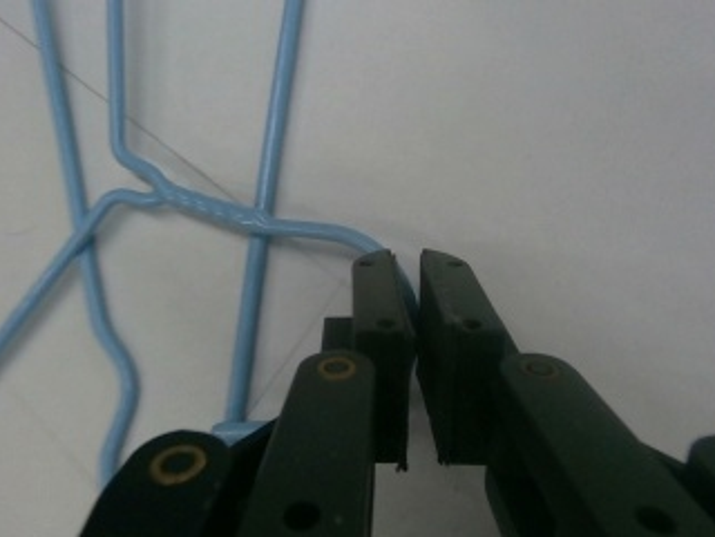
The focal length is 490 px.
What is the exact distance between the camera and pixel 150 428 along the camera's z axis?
13.8 cm

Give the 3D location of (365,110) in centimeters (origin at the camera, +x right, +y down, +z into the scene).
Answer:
(0.2, -4.1, 12.7)

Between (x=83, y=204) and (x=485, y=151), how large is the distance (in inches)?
4.75

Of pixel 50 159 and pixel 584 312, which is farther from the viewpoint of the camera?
pixel 50 159

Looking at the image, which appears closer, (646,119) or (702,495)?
(702,495)

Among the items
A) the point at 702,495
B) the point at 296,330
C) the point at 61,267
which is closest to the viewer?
the point at 702,495

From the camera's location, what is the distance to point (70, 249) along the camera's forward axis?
14.8cm

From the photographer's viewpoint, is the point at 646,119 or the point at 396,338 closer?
the point at 396,338

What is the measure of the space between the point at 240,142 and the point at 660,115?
0.344 feet

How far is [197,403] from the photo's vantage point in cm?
13.5

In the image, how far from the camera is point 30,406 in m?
0.15

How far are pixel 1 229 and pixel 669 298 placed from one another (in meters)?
0.19

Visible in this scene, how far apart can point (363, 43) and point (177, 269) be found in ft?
0.27

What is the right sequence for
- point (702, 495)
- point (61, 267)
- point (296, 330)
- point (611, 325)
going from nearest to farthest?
point (702, 495)
point (611, 325)
point (296, 330)
point (61, 267)

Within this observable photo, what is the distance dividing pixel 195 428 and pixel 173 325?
0.03 metres

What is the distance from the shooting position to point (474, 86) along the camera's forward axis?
0.12m

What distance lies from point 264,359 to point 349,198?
48 millimetres

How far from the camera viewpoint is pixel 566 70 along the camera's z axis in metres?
0.11

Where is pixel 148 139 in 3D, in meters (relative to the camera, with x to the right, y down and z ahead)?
(-0.062, -0.038, 0.146)

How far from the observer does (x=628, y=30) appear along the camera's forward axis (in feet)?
0.36

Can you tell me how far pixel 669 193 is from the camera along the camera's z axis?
0.10 metres

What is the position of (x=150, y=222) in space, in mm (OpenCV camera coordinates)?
(-61, -13, 143)

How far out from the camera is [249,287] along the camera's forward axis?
13.1cm
